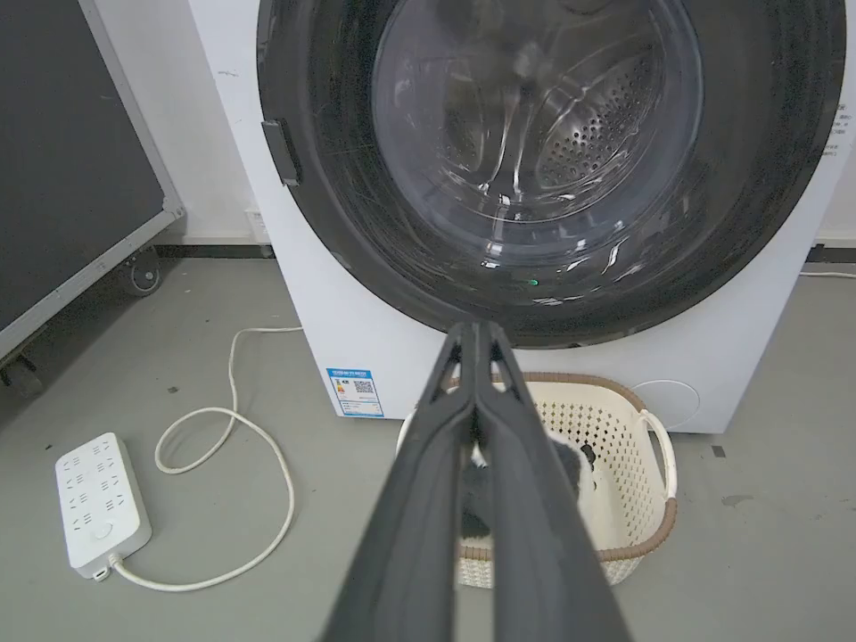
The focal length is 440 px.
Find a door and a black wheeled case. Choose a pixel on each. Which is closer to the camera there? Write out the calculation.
Door: at (341, 204), depth ≈ 44.6 cm
Black wheeled case: at (27, 179), depth ≈ 74.9 cm
Compare the depths: 44.6 < 74.9
Answer: door
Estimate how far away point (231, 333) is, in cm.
95.9
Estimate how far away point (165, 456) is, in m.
0.706
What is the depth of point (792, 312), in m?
0.913
